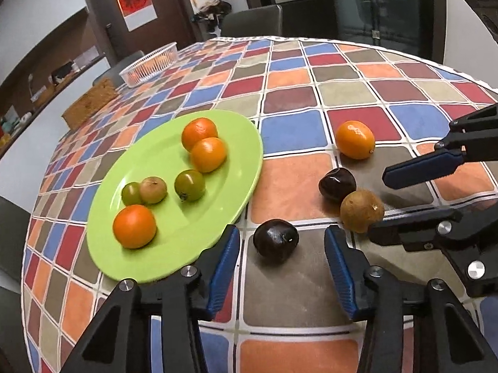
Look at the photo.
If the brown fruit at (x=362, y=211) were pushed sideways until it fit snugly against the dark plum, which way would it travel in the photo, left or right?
Left
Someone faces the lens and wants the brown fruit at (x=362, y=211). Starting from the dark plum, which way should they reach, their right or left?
Left
